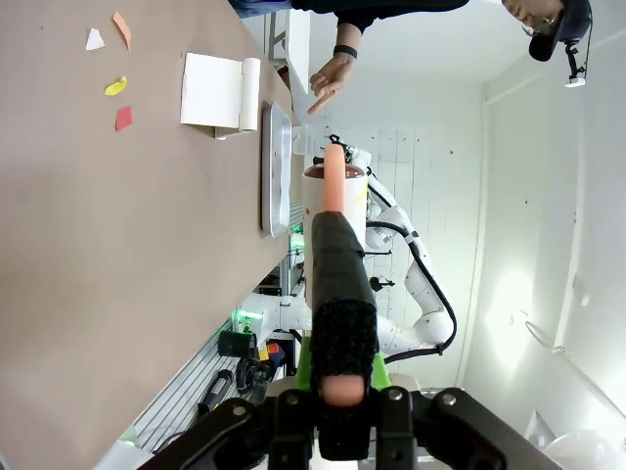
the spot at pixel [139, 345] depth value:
0.35 metres.
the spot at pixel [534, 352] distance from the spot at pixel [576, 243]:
0.96 metres.
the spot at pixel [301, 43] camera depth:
1.45 metres.
